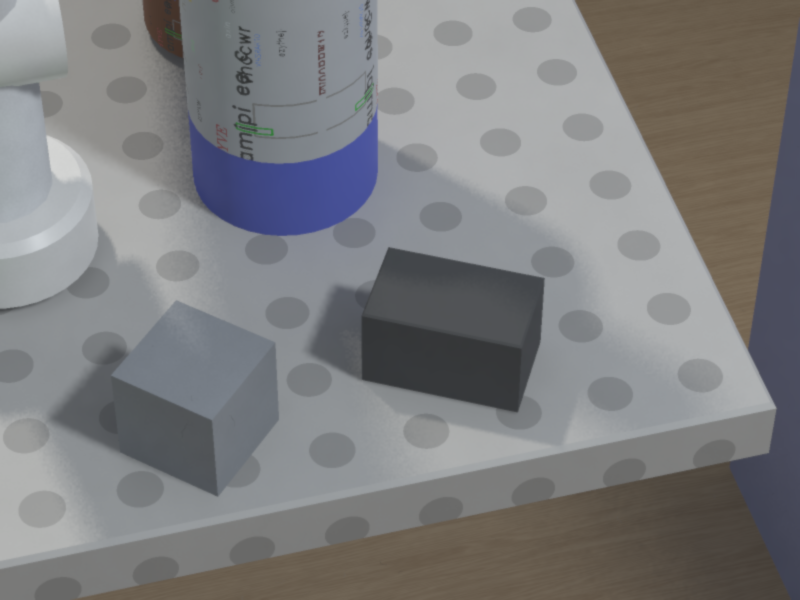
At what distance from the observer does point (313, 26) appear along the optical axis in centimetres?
92.2

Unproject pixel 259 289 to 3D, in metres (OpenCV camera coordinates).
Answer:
(-0.055, -0.004, 0.977)

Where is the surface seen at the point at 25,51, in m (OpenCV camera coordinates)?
(-0.134, -0.089, 0.888)

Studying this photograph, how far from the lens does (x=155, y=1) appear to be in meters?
1.051

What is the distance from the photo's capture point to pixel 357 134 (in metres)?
0.978

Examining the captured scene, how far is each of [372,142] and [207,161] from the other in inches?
2.62

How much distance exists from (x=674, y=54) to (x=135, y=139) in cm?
150.7

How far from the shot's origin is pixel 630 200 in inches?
39.86

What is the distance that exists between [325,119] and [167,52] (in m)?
0.142

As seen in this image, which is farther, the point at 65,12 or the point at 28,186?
the point at 65,12

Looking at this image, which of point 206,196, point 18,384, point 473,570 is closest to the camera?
point 18,384

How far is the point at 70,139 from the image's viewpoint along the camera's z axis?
1.036 metres

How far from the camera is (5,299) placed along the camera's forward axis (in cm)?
96.1

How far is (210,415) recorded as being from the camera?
876 millimetres

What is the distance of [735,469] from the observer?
2.099 metres

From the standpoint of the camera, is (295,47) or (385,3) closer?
(295,47)

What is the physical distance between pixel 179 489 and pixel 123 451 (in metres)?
0.027
